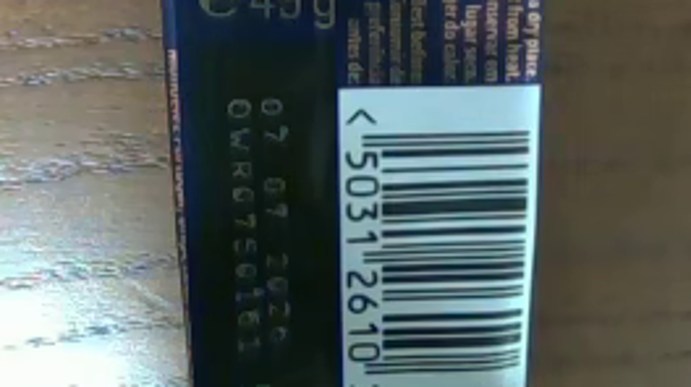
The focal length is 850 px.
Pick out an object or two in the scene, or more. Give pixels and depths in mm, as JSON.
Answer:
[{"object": "blue bar", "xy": [357, 35], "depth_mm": 75}]

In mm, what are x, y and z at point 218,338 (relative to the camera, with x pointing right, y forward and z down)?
(-12, 80, 14)

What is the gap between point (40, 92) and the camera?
0.087 m

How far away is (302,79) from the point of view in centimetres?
7.6

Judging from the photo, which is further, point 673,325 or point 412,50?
point 673,325

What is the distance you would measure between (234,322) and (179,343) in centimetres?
1.7

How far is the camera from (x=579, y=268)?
0.093 m

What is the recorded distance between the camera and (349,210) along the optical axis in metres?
0.078

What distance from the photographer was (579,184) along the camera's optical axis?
0.090 meters

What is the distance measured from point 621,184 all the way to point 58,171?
59 millimetres

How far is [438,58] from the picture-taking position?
0.247 ft

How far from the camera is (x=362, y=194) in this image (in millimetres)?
77

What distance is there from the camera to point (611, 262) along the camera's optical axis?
0.093m

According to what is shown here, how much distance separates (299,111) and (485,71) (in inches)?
0.67

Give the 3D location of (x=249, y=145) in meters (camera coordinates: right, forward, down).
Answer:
(-0.009, 0.077, -0.004)
